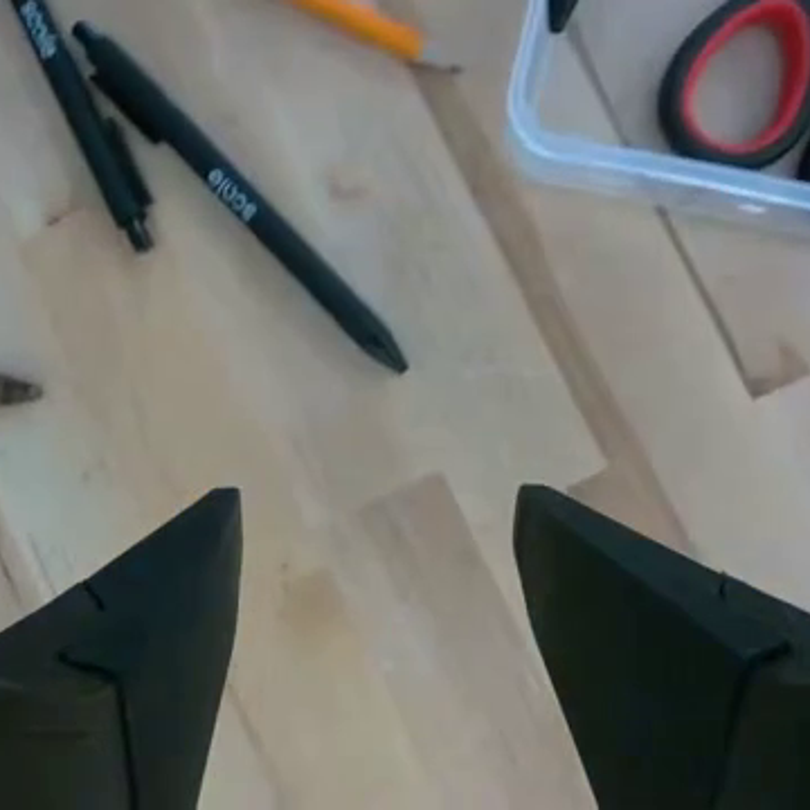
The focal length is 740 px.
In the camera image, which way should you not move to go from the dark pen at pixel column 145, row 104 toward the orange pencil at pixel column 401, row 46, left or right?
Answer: Left
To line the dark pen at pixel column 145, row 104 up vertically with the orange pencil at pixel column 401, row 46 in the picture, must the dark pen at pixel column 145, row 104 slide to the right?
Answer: Yes
